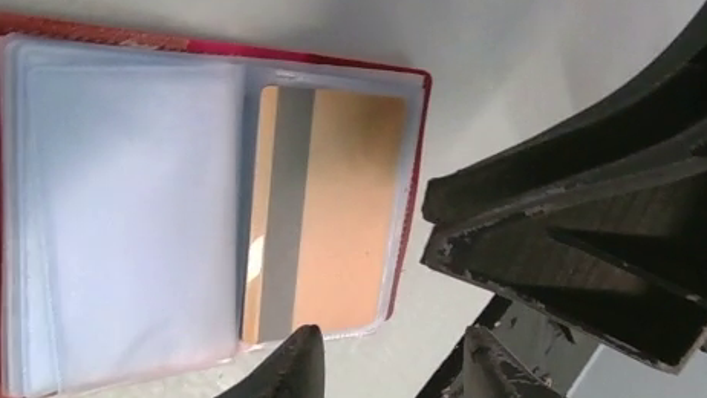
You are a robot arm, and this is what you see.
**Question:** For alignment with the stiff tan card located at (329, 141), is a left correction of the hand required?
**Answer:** Yes.

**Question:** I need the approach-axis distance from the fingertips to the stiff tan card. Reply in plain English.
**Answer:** In the pointing direction, the distance still to close between the jaws and the stiff tan card is 84 mm.

